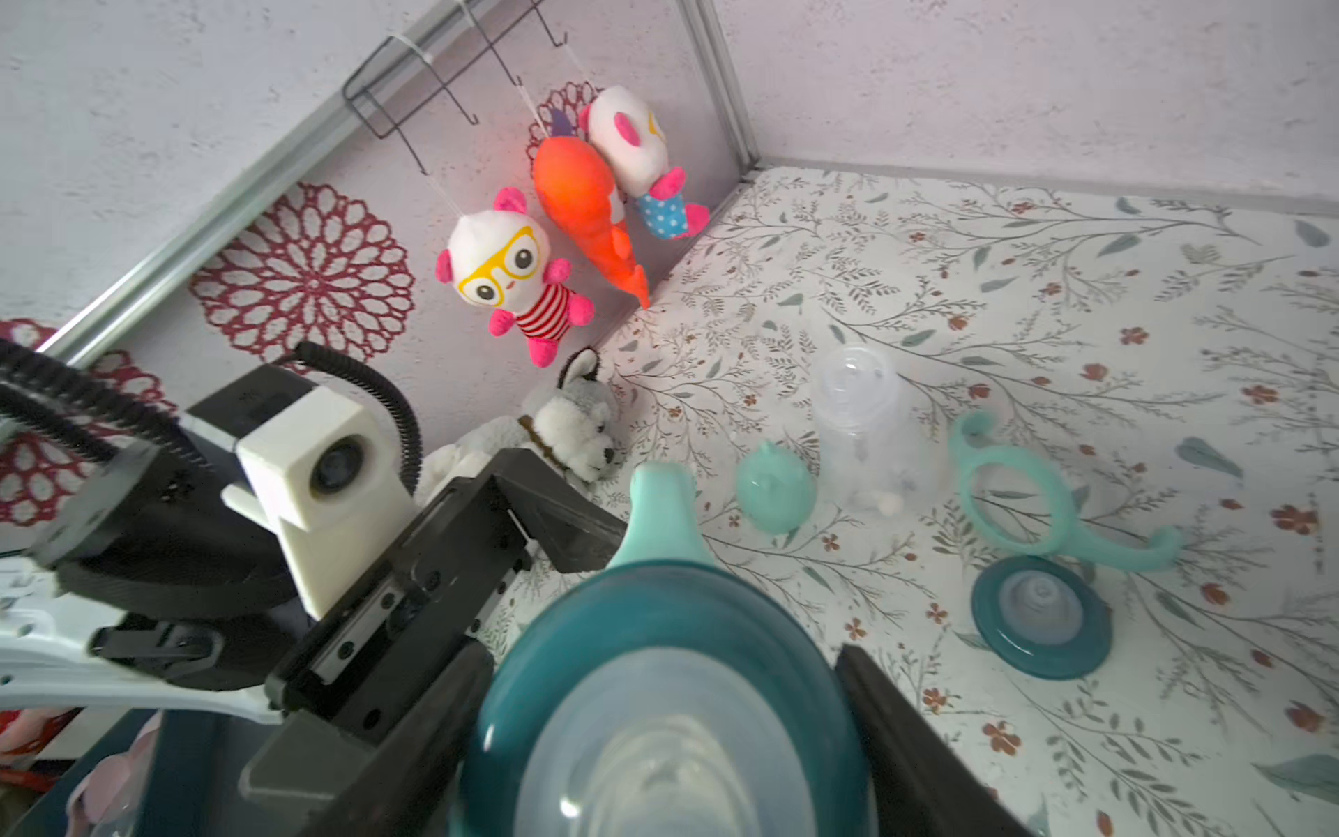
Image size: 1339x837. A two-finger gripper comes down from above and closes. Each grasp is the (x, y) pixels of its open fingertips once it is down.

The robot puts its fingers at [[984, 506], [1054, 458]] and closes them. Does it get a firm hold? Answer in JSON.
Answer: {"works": true}

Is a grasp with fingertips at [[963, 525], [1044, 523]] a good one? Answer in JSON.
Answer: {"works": false, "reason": "finger_hits_object"}

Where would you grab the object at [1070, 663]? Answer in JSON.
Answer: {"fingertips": [[1019, 519], [1110, 521]]}

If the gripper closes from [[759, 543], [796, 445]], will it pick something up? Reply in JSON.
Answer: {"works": true}

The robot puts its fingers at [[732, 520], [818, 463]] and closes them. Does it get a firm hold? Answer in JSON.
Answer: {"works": false, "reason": "blocked"}

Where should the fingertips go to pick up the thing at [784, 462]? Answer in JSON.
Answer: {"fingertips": [[748, 536], [799, 446]]}

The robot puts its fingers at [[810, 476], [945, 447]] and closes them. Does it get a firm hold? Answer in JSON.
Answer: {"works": false, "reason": "misses"}

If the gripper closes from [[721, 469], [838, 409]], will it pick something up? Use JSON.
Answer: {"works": false, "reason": "finger_hits_object"}

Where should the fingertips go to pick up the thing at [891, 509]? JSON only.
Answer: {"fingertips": [[800, 424], [922, 389]]}

